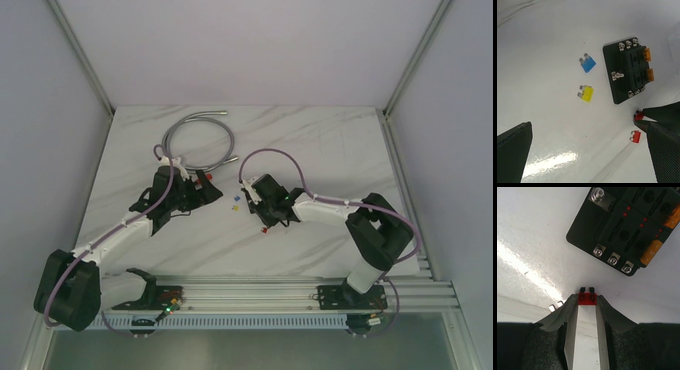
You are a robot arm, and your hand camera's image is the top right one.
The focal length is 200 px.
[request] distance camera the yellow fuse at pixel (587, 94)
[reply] 10.4 in.
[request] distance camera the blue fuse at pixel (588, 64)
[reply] 10.3 in.
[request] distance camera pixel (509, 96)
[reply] 8.1 in.
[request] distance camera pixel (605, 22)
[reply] 10.9 in.
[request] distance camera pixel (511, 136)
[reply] 4.5 in.
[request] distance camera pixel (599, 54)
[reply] 10.8 in.
